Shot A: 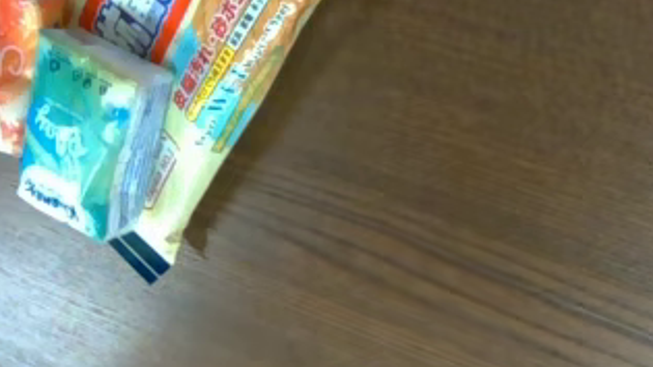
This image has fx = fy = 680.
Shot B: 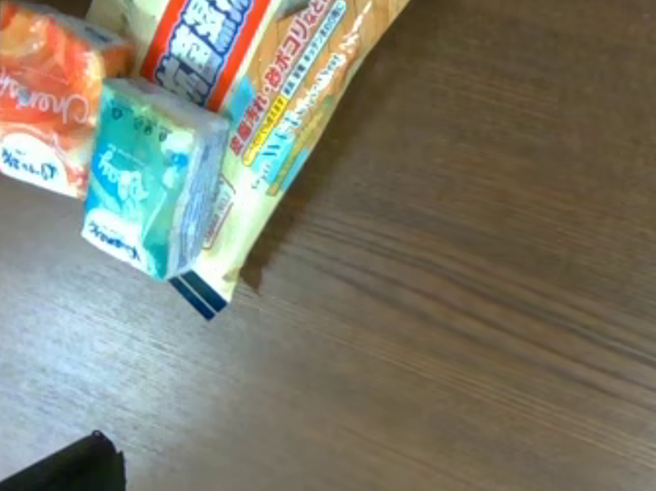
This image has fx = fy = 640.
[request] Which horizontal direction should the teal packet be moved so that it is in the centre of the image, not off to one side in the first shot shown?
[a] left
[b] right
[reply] b
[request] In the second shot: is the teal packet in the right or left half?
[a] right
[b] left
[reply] b
